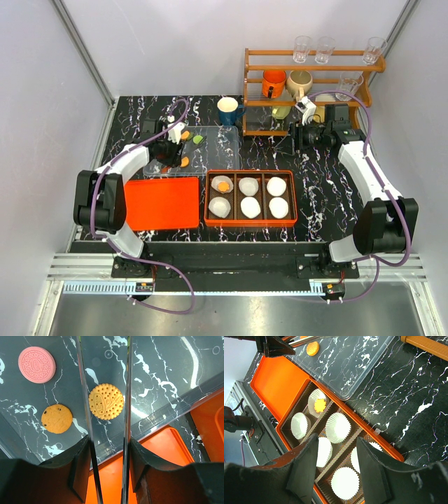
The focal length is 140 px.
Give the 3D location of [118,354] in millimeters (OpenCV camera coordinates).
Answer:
(8, -91, 183)

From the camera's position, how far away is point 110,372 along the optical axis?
0.19 m

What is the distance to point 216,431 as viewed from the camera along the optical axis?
6.64 inches

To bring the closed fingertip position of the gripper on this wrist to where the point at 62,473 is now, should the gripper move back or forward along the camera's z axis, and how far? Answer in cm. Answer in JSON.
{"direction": "back", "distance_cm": 9.0}

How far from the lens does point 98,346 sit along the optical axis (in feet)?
0.59

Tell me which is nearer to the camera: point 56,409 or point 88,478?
point 56,409

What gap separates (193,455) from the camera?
0.22m

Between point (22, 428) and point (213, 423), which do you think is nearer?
point (213, 423)

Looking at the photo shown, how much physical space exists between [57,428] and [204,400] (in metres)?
0.21

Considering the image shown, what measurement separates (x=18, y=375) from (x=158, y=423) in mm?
208

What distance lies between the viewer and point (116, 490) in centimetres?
22.8

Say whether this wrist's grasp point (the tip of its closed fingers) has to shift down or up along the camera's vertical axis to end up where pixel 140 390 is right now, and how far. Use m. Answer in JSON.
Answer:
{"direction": "up", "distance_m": 0.063}

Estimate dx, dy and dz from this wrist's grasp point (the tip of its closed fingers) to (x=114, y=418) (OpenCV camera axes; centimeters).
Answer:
(0.5, -2.4, 5.3)

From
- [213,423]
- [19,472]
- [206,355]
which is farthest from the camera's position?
[206,355]

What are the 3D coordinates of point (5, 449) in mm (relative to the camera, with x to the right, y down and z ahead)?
(-147, 39, 185)

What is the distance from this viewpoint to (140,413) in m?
0.20

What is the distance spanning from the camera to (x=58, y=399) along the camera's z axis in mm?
192

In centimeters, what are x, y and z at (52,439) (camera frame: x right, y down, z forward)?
(-9.1, 2.8, 20.5)

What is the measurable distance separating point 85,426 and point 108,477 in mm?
92

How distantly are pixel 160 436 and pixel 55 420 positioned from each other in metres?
0.16

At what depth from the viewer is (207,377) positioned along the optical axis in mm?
196

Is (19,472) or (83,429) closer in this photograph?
(19,472)

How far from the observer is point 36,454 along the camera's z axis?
209 mm

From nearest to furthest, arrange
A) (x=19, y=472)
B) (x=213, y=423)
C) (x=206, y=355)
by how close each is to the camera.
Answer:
(x=19, y=472)
(x=213, y=423)
(x=206, y=355)

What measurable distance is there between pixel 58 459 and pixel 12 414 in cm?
16.3

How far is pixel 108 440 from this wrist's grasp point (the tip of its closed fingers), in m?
0.06
